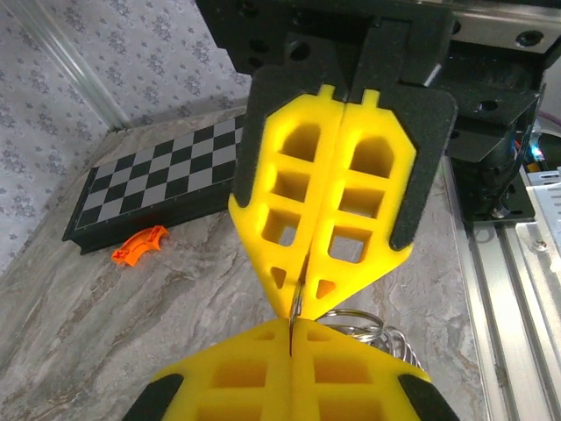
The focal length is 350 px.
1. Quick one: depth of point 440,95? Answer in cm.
I'd say 8.1 cm.
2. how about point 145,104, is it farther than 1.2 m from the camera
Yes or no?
no
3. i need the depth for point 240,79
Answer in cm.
Roughly 75.8 cm.
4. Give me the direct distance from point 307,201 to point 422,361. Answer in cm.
Just about 29.0 cm.
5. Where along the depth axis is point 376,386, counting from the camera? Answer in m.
The camera is 0.060 m from point 376,386.
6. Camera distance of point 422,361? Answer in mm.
It's about 313 mm away.
